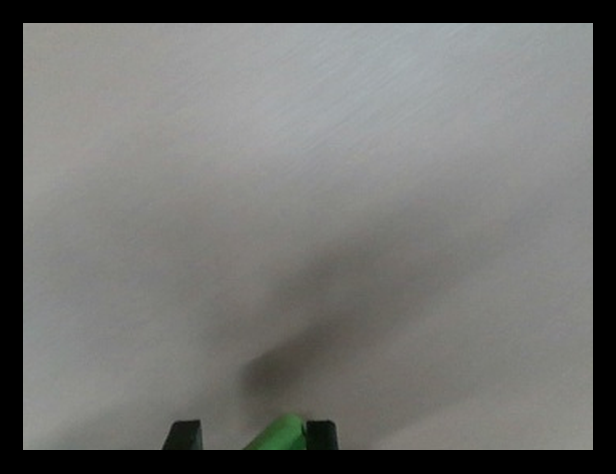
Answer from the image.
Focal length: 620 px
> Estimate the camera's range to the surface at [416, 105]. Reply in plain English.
0.163 m or so.
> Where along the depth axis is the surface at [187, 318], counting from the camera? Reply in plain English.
I'd say 0.170 m.
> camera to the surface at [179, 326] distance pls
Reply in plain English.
Close to 0.171 m.
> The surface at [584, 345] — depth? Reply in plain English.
About 0.171 m.
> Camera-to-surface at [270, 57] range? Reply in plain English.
Roughly 0.162 m.
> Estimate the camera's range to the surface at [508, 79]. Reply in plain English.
The camera is 0.162 m from the surface at [508, 79].
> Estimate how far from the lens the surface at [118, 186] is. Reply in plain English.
0.166 m.
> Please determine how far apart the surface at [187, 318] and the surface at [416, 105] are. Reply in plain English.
Approximately 0.084 m.
